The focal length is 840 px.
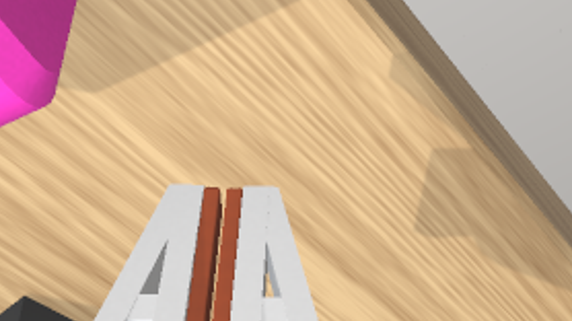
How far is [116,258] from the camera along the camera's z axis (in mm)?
174

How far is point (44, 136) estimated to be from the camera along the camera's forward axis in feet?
0.495

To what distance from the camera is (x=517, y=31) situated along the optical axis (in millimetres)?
1241

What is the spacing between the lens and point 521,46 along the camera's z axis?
1.259m

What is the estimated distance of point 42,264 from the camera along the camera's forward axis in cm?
17.3
